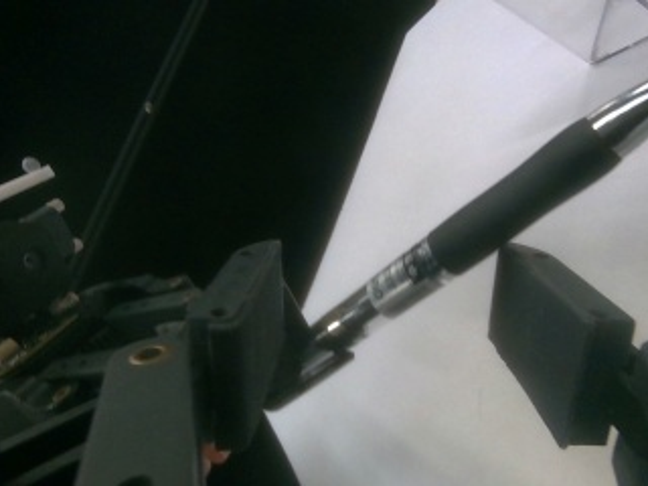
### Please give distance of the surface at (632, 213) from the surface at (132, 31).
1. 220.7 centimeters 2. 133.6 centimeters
2. 133.6 centimeters

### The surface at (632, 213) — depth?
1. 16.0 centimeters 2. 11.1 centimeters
1. 16.0 centimeters

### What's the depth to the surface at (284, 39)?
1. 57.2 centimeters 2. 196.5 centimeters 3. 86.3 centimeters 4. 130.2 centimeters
4. 130.2 centimeters

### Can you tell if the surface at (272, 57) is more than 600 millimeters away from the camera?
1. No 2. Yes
2. Yes

